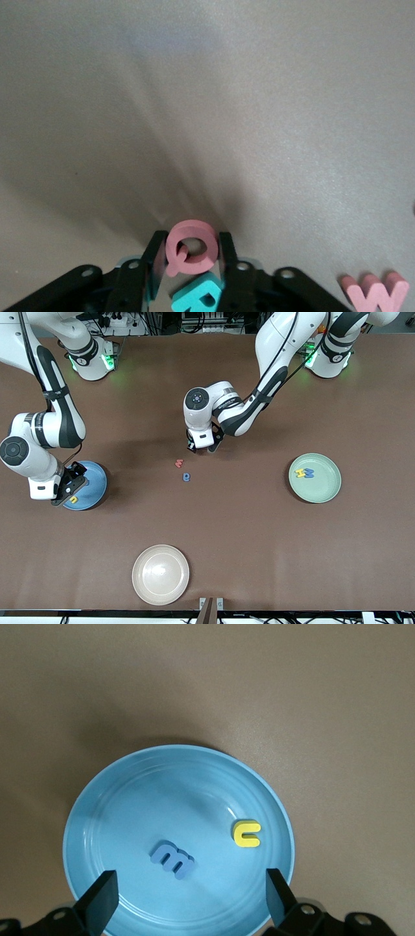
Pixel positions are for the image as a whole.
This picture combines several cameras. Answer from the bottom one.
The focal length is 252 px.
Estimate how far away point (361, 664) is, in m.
0.211
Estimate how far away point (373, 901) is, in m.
0.254
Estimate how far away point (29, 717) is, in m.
0.212
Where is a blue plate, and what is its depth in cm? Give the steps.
Position in the image: (194, 794)
Edges: (63, 840), (294, 840)
Size in the image = 294 - 63 = 231 px
Actual size ~ 19.2 cm
Distance = focal length * actual size / size in the image = 252 * 19.2 / 231 = 20.9 cm
